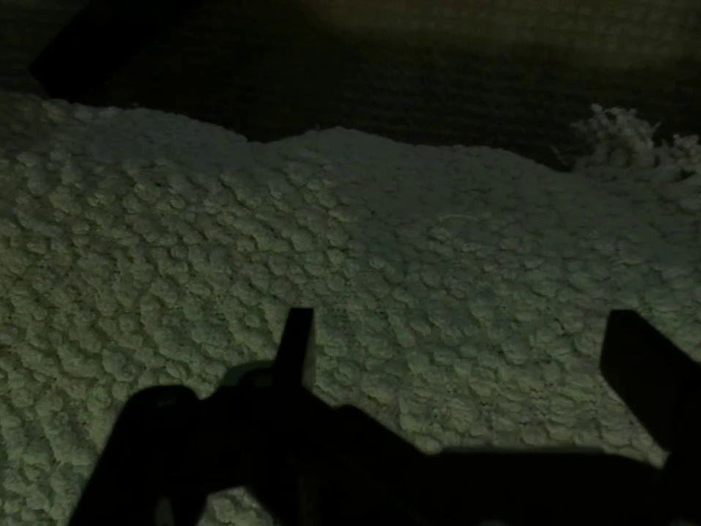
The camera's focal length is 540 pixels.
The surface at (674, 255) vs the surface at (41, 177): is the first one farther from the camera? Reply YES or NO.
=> NO
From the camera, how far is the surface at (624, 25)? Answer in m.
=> 0.659
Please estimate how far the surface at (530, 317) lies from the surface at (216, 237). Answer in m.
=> 0.165
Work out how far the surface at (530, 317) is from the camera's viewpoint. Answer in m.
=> 0.249
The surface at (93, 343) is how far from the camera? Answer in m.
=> 0.256
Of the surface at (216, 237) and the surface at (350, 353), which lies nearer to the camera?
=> surface at (350, 353)
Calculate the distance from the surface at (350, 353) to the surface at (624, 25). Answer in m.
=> 0.629
